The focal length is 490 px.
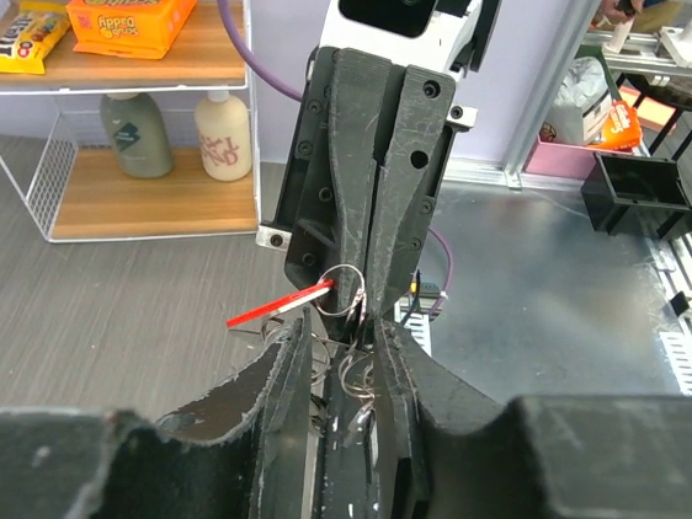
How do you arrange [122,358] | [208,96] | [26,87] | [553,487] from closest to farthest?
[553,487] < [26,87] < [122,358] < [208,96]

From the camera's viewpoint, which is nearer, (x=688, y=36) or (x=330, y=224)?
(x=330, y=224)

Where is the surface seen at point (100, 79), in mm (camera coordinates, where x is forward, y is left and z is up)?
(530, 267, 196)

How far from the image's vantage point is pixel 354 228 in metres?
0.170

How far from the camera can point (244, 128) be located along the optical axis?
0.726 metres

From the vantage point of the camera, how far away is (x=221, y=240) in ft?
2.372

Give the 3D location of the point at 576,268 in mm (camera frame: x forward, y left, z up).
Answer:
(738, -358, -14)

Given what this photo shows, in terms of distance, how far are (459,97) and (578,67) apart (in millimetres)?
200

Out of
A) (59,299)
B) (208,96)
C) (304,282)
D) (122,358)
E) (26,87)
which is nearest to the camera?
(304,282)

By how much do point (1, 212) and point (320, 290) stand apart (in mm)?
761

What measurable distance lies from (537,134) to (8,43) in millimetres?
736

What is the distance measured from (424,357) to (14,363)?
643mm

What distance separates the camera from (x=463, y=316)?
67.1 centimetres

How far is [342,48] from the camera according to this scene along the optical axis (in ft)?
0.655

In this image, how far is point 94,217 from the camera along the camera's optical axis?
0.718 meters

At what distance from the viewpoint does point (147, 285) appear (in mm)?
664

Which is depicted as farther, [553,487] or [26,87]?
[26,87]

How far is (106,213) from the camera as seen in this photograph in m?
0.723

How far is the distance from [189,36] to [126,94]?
5.31 inches

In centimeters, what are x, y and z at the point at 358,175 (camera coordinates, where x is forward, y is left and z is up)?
(18.5, -0.5, 3.2)

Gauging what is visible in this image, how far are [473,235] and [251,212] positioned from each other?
34.9 cm

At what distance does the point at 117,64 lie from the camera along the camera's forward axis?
54.6cm

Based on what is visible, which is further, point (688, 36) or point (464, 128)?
point (688, 36)
